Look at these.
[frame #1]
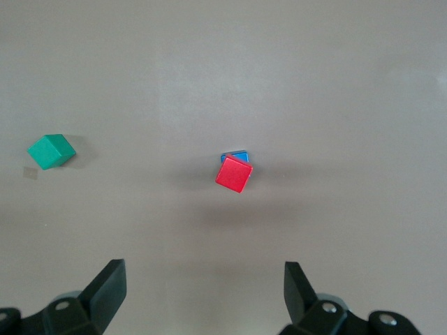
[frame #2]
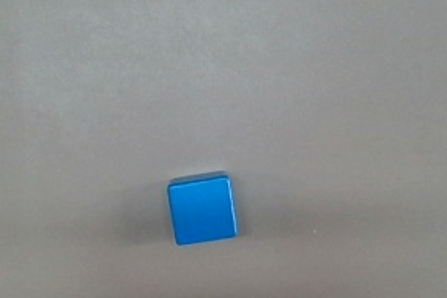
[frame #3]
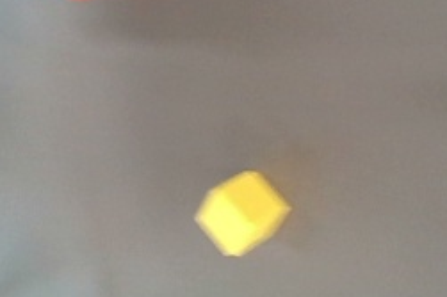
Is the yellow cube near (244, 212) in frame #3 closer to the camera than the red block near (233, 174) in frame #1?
no
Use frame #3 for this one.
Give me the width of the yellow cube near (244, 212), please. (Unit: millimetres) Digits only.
76
